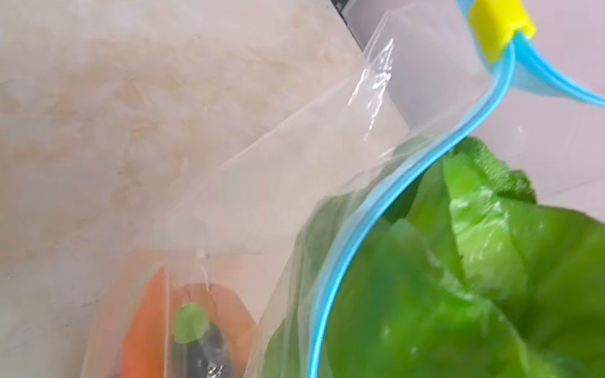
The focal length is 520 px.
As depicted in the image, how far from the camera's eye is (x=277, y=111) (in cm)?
54.3

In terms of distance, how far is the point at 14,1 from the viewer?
44.6cm

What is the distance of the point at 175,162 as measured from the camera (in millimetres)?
443

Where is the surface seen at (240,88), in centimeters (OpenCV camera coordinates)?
(-5.9, -8.8, 53.0)

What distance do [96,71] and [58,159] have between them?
9.2 centimetres

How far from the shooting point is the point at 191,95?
492mm

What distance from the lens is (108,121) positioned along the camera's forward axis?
43.1 cm

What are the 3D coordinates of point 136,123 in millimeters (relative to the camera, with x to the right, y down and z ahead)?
(-135, -47, 444)

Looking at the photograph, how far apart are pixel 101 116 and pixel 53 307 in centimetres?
15.8

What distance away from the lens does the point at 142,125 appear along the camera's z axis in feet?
1.464

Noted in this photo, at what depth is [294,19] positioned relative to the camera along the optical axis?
638 millimetres

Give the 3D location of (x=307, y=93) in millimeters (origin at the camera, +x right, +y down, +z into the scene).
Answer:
(7, -93, 580)

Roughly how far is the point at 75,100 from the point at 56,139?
0.041 meters

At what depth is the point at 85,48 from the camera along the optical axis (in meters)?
0.459

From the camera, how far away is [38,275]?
0.339 meters
